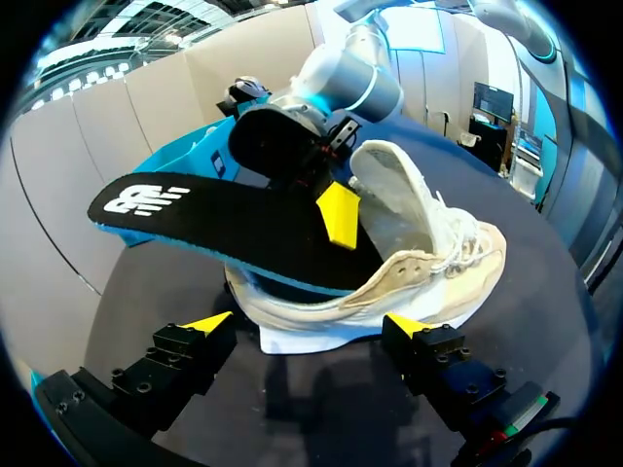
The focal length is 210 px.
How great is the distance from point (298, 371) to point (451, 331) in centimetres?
14.7

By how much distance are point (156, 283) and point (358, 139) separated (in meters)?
0.60

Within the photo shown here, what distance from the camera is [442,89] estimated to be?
139.7 cm

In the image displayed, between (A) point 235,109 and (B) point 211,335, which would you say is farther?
(A) point 235,109

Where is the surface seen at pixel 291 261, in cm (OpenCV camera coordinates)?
(-0.9, 1.1, 10.3)

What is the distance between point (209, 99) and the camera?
5.987 feet

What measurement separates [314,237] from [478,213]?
31.1 centimetres

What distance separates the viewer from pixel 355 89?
21.6 cm

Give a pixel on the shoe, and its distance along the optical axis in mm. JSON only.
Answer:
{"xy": [427, 263], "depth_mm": 111}

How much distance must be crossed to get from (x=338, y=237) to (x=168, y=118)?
263.9 cm

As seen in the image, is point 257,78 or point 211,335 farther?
point 257,78

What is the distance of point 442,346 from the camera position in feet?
0.20

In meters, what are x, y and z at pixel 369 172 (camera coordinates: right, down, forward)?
(0.042, -0.046, 0.134)

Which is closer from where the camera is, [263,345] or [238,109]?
[263,345]

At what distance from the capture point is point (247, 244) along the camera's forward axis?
95mm

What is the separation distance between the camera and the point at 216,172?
1.241ft

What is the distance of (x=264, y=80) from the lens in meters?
1.70

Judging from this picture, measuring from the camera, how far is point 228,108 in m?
1.45
